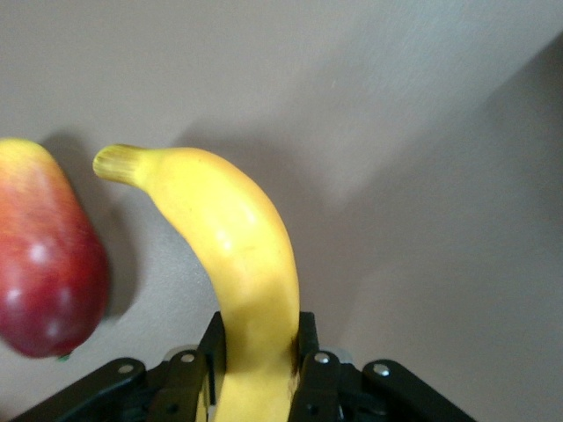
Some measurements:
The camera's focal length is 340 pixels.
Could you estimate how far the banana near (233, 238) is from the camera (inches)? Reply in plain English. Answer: Measured from the camera, the banana near (233, 238) is 5.4 in away.
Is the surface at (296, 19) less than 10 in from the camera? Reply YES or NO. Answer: YES
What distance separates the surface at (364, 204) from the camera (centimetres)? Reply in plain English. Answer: The surface at (364, 204) appears at a camera distance of 20.2 cm.
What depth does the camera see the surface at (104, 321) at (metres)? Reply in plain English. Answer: The surface at (104, 321) lies at roughly 0.227 m from the camera.
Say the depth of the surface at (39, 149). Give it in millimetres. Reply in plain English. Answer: The distance between the lens and the surface at (39, 149) is 186 mm.
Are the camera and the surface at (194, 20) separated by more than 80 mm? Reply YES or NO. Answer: YES
